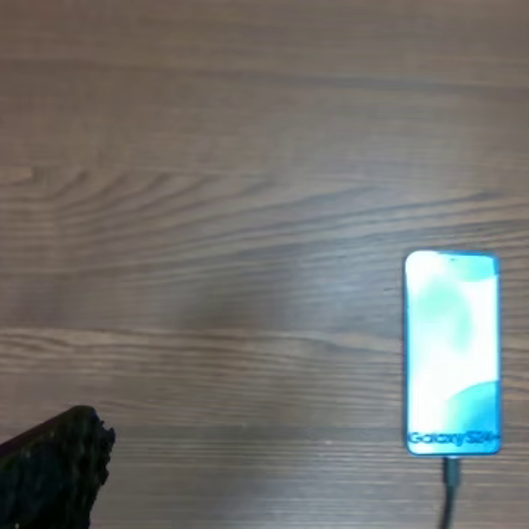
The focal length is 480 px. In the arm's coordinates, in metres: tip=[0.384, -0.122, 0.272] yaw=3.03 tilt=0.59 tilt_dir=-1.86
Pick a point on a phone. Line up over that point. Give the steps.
Phone: at (451, 278)
Going straight down, the gripper lands at: (292, 353)
Error right in the image: about 0.124 m
Error up in the image: about 0.059 m
Image right, in the arm's axes = (cos(yaw), sin(yaw)) = (cos(3.03), sin(3.03)) = (-0.994, 0.111)
Image up, in the arm's axes = (-sin(yaw), cos(yaw)) = (-0.111, -0.994)
Move = error right * image right + error up * image up = 0.124 * (-0.994, 0.111) + 0.059 * (-0.111, -0.994) = (-0.130, -0.045) m
Goal = tip + move = (0.384, -0.122) + (-0.130, -0.045) = (0.254, -0.167) m
Length of the move = sqrt((-0.130)^2 + (-0.045)^2) = 0.138 m
Lined up already (within 0.02 m)? 0.138 >= 0.02, so no
